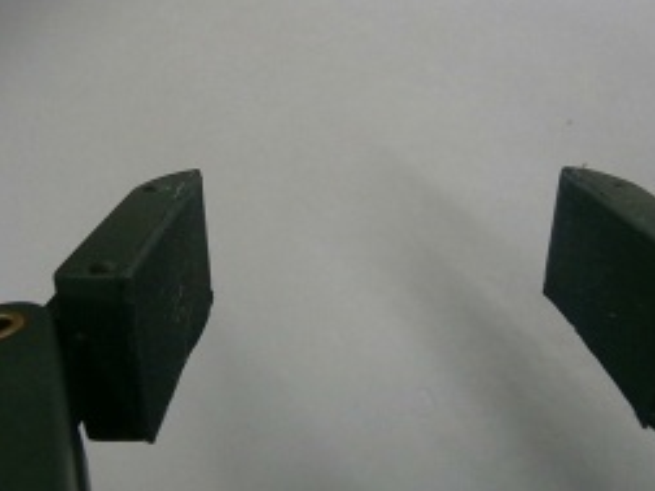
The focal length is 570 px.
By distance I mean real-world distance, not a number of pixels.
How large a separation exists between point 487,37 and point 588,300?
11.9 centimetres

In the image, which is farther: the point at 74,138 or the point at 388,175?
the point at 74,138

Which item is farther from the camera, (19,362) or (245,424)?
(245,424)

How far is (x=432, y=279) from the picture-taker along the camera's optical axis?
15.4 cm

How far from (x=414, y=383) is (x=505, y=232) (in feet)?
0.155

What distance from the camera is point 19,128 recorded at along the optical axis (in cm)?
23.6

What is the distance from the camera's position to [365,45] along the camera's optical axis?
0.196m

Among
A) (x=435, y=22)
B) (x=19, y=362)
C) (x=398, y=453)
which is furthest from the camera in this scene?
(x=435, y=22)

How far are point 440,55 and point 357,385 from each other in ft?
0.359

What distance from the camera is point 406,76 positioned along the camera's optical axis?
18.5cm

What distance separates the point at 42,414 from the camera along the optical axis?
5.8 centimetres

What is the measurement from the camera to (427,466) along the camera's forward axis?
13.6 cm

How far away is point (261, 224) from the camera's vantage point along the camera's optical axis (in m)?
0.179

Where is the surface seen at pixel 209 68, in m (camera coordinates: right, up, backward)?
(-0.045, 0.068, -0.215)

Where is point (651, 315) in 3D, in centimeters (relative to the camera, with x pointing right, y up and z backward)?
(4.4, -1.0, -7.6)

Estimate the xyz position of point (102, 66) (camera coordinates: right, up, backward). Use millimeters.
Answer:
(-95, 76, -237)

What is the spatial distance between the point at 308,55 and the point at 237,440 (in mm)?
131

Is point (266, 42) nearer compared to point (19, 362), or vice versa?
point (19, 362)

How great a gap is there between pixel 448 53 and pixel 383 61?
22 mm

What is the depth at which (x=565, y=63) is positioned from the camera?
6.63 inches

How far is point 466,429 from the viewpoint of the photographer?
5.35 inches

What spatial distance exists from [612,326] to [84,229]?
174 mm

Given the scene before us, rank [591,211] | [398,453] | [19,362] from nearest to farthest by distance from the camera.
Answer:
[19,362]
[591,211]
[398,453]
